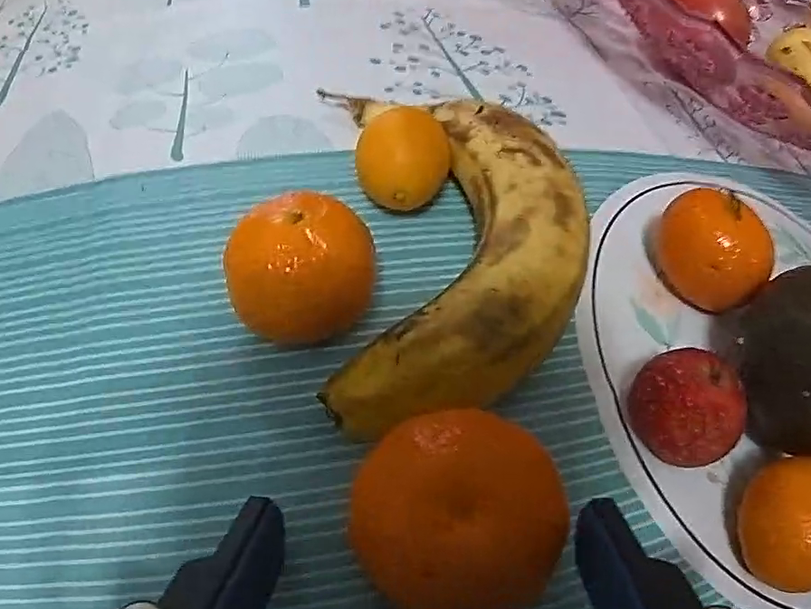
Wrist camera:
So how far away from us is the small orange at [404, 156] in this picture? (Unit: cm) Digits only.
16

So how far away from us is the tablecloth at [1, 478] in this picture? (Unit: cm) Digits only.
12

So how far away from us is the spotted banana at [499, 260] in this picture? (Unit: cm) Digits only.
14

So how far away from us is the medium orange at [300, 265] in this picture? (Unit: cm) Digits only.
13

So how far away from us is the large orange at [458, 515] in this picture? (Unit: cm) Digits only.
10

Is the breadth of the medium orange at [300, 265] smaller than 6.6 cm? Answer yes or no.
yes

